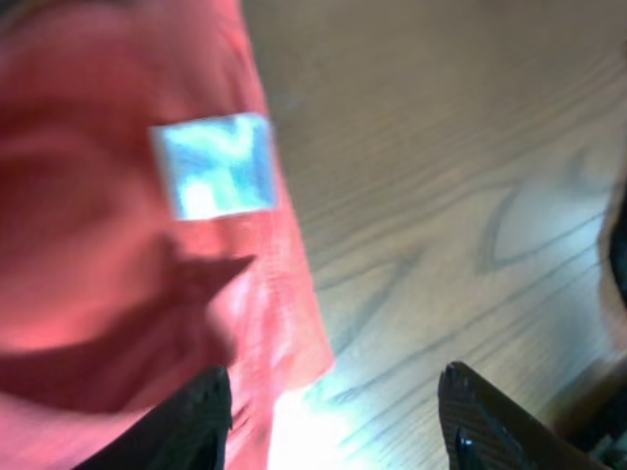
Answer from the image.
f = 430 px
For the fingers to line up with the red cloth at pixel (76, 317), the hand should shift 10.9 cm left.
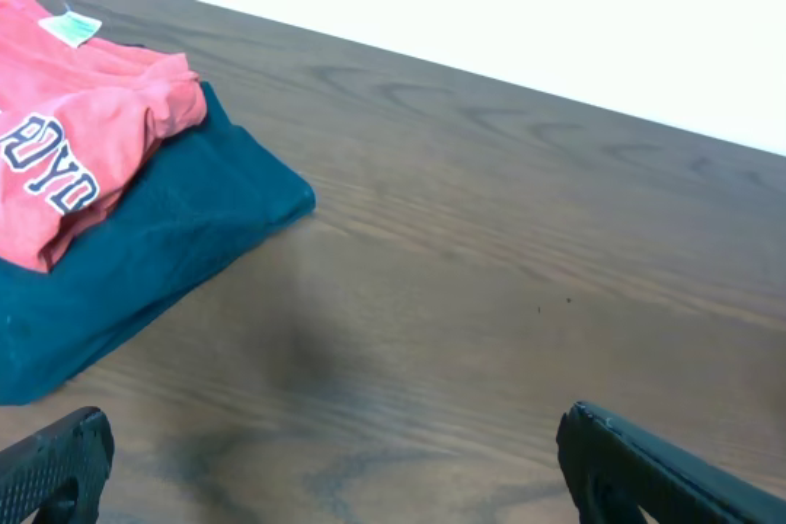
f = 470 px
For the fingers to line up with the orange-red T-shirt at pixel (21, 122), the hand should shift 20.8 cm left.
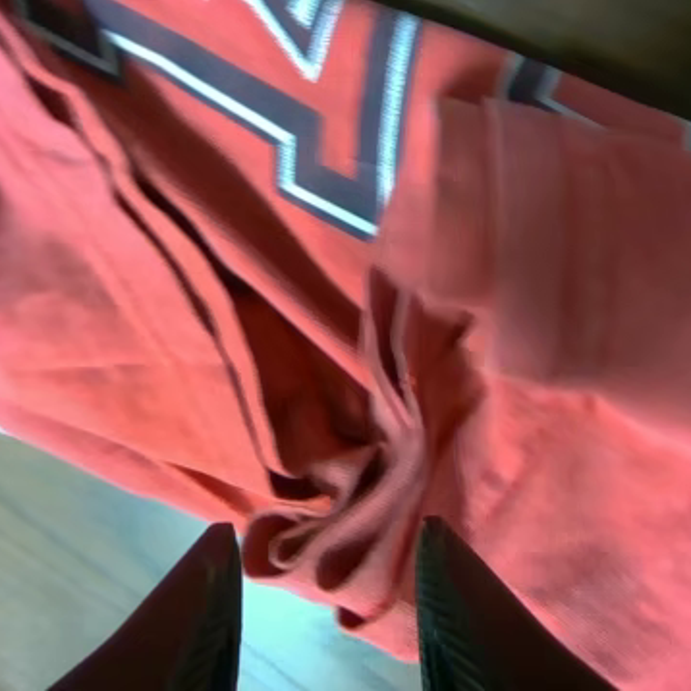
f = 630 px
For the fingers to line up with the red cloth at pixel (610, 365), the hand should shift 5.9 cm right.
